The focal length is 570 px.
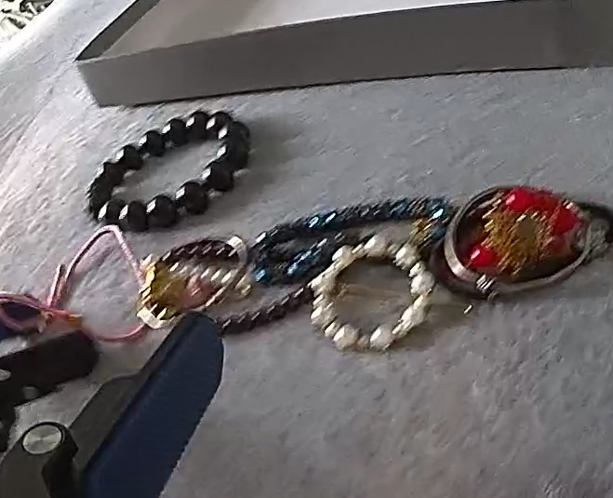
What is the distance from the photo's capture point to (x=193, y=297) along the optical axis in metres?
0.214

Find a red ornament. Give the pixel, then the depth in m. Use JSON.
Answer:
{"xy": [519, 234], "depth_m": 0.169}

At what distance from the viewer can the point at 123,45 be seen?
374 mm

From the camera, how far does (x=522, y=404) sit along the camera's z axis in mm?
146

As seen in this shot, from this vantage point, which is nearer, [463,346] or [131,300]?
[463,346]

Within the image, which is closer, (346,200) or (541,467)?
(541,467)

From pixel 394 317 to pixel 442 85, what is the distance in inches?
5.18

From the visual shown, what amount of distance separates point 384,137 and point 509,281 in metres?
0.101

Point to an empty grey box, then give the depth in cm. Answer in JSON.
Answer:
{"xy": [342, 52], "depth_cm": 26.8}

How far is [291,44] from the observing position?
272 millimetres

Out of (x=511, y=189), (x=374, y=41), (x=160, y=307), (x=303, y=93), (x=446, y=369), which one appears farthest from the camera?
(x=303, y=93)

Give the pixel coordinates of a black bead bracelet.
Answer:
(156, 210)

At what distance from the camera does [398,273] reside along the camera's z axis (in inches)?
7.61

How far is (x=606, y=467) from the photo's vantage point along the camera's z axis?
124 millimetres

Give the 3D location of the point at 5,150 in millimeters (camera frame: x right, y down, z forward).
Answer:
(-227, -61, 378)

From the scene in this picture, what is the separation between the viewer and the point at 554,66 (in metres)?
0.239

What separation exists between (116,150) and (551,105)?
0.775 ft

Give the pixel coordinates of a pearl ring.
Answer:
(360, 342)

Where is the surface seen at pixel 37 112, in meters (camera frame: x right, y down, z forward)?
(-0.214, -0.094, 0.403)

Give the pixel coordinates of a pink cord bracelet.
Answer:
(100, 244)

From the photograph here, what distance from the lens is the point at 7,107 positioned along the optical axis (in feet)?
1.389

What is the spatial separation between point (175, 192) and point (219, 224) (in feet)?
0.133
